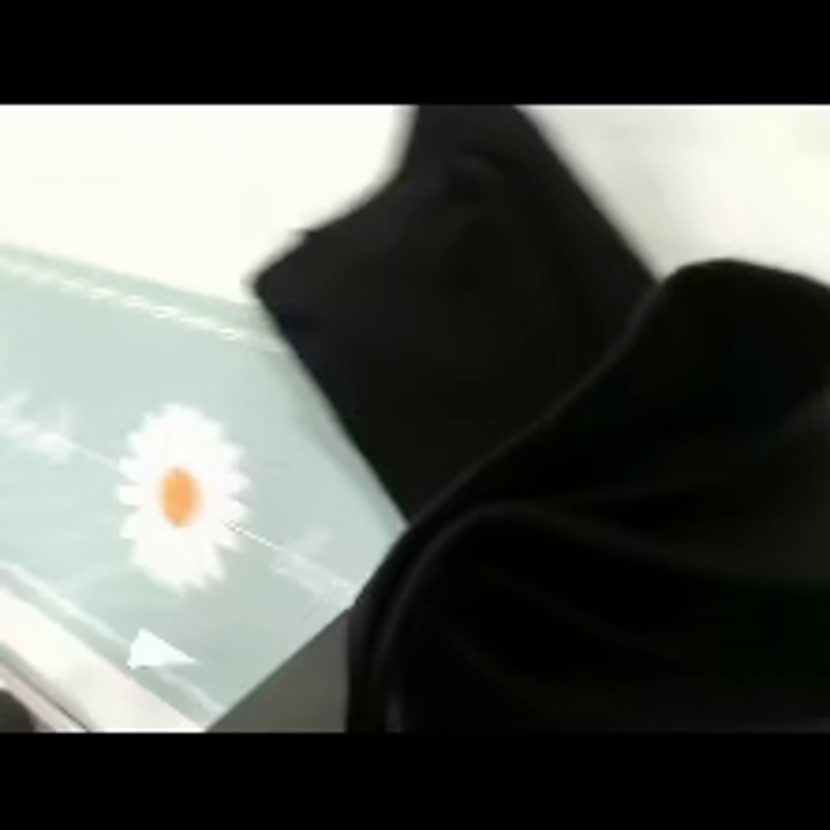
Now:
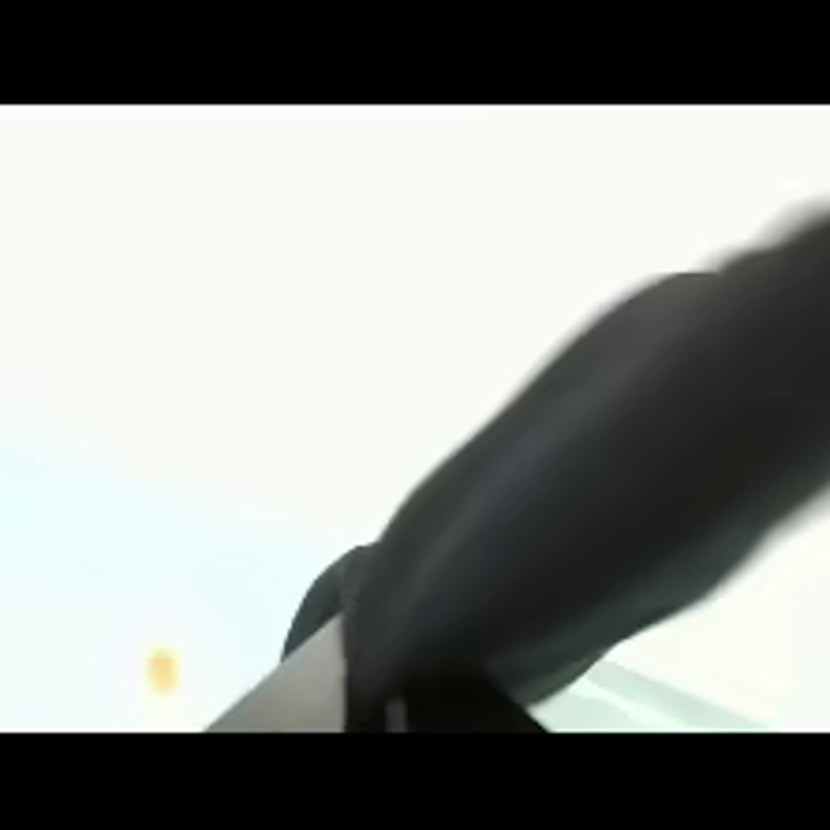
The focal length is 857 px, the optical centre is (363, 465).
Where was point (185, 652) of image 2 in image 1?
[205, 480]
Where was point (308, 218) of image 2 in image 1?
out of view
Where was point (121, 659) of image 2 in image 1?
[135, 494]
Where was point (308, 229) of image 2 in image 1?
out of view
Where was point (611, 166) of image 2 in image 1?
out of view
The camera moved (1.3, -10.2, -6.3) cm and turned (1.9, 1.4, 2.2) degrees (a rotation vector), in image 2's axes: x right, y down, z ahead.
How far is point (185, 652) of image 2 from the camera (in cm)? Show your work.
Same point in image 1: (205, 480)
Lens distortion: small
Without the rotation = (205, 480) rotated by (-1.9, -1.4, -2.2) degrees = (184, 515)
Parallax in y = 515 - 652 = -137 px
Pixels from centre = 515 - 465 = 50 px
Depth = (focal length · move down - pixels from centre · move ahead) / parallax = (857 · (-10.2) - 50 · (-6.3)) / (-137) = (-8741.4 - (-315)) / (-137) = -8426.4 / (-137) = 61.5 cm
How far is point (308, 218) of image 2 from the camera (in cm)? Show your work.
Same point in image 1: out of view, so can't triangulate
Depth ≈ 55.0 cm
